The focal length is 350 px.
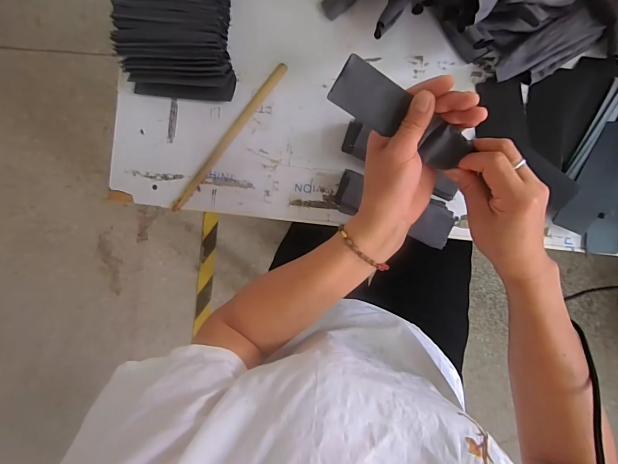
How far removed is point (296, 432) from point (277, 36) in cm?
50.9

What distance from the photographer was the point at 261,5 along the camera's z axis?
1.687 ft

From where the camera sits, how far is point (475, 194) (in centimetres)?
32.3

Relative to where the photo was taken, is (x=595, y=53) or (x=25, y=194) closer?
(x=595, y=53)

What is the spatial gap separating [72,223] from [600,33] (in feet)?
5.238

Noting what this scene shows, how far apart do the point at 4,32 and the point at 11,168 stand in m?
0.533

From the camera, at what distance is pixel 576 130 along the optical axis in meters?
0.473

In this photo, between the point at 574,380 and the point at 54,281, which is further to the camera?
the point at 54,281

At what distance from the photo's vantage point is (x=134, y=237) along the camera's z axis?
134.4 cm

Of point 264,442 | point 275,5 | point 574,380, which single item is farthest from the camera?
point 275,5

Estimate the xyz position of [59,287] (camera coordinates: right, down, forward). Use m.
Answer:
(-0.976, 0.218, 1.356)

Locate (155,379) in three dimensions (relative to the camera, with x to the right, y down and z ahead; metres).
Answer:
(-0.129, 0.124, 0.292)

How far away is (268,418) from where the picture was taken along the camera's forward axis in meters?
0.249

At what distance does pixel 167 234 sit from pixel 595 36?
4.269 ft

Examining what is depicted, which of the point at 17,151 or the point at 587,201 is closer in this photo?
the point at 587,201

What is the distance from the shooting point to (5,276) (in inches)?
54.25

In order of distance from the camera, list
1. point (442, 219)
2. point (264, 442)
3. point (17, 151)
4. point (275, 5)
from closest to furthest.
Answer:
point (264, 442) → point (442, 219) → point (275, 5) → point (17, 151)

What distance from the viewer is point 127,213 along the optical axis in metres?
1.331

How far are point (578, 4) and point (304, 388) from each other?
598mm

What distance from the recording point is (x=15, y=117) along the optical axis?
55.37 inches

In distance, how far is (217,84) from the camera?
50.1cm

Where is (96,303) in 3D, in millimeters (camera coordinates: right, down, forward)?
(-833, 280, 1361)

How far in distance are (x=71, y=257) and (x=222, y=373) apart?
1.355 m
